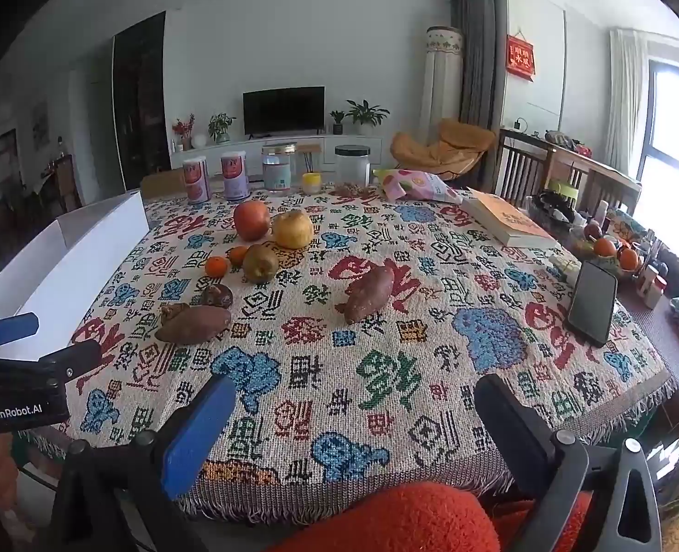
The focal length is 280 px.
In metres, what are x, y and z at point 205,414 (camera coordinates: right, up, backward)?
(-0.046, -0.046, -0.080)

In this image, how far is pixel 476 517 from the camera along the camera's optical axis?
0.363ft

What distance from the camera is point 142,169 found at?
2.699 meters

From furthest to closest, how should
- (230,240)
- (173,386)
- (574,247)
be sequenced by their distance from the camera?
1. (574,247)
2. (230,240)
3. (173,386)

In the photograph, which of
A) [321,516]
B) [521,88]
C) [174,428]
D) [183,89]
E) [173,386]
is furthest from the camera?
[183,89]

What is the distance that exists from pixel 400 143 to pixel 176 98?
2.536 meters

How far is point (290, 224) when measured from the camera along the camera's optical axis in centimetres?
42.4

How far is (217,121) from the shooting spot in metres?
2.603

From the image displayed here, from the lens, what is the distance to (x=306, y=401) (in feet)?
0.753

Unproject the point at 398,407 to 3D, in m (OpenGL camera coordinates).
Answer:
(0.050, -0.113, -0.222)

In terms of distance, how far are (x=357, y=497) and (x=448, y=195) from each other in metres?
0.657

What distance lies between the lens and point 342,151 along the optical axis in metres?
0.623

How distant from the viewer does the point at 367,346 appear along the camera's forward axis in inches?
11.15

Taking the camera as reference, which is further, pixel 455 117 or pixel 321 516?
pixel 455 117

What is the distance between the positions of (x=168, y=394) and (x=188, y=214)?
1.674 feet

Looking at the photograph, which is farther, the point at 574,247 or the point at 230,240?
the point at 574,247

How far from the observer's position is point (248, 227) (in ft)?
1.473

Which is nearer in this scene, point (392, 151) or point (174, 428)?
point (174, 428)

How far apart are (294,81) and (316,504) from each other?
326.1 cm

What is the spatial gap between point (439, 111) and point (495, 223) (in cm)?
253.2

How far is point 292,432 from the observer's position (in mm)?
203

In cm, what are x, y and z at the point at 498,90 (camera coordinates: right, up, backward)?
(139.0, 170.9, -185.9)

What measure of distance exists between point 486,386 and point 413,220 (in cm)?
49.8
